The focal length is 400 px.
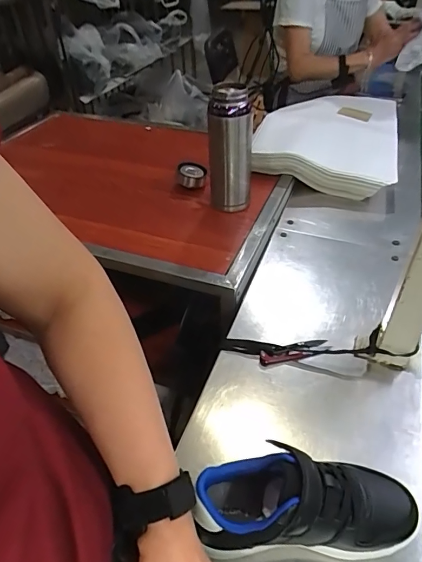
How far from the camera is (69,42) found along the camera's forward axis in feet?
6.356

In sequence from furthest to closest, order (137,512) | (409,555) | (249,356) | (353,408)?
1. (249,356)
2. (353,408)
3. (409,555)
4. (137,512)

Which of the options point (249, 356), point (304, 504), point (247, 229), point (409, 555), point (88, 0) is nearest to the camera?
point (304, 504)

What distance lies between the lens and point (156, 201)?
0.842m

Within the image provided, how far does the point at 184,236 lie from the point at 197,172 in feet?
0.625

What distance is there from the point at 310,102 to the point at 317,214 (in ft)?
1.505

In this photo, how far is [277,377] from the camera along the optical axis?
1.758ft

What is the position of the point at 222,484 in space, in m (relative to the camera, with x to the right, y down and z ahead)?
(0.012, 0.206, 0.407)

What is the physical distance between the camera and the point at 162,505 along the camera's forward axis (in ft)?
0.945

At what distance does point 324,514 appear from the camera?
1.146 ft

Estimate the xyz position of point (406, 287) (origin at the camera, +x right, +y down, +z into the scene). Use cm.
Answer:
(22.3, 0.8, 46.0)

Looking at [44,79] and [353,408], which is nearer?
[353,408]

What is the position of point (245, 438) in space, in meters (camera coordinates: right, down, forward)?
(0.042, 0.192, 0.490)

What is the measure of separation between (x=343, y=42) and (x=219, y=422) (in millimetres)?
1288

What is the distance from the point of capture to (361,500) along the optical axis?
1.198ft

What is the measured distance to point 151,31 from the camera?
8.195 ft

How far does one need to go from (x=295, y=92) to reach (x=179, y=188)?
763mm

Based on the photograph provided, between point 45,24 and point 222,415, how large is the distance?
2.051m

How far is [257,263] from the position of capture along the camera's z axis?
0.719 m

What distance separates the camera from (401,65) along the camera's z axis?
111.9cm

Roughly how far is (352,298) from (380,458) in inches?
10.44

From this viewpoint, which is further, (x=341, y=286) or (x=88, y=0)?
(x=88, y=0)

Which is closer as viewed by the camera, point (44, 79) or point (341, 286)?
point (341, 286)
